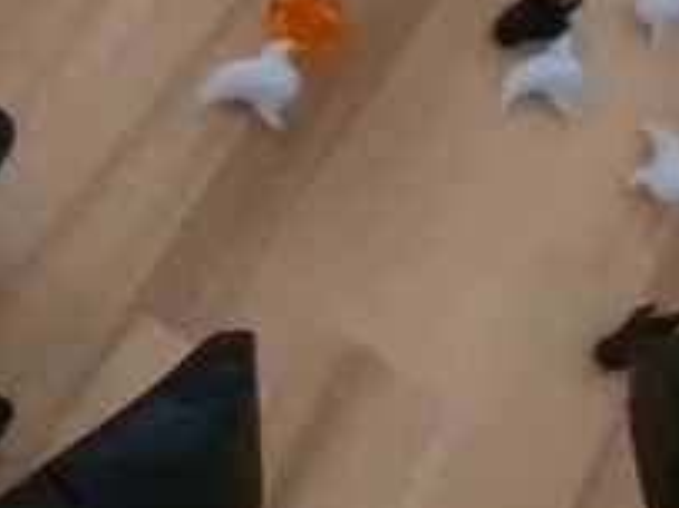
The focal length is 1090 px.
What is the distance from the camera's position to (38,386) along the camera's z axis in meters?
0.29

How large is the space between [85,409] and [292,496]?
60 millimetres

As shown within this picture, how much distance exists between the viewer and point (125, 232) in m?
0.31

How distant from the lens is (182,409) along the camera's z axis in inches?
3.44

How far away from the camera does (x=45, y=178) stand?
12.12 inches

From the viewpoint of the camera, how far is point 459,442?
1.031 ft

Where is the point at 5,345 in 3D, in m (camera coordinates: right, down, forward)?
(-0.088, 0.024, 0.289)

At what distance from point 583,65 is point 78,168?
0.581 feet

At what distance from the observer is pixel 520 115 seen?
360 mm

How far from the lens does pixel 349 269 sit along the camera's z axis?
32.4cm

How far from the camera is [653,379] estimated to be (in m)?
0.10

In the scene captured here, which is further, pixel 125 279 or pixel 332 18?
pixel 332 18

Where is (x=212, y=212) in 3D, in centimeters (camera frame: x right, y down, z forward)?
(-3.7, -1.2, 31.8)

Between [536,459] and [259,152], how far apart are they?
0.12m

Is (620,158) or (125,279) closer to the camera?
(125,279)

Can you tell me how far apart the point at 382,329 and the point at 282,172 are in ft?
0.18

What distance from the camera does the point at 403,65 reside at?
354 mm

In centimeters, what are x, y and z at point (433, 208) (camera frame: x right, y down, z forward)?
(2.9, -1.4, 33.8)

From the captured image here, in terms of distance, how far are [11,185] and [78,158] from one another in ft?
0.07
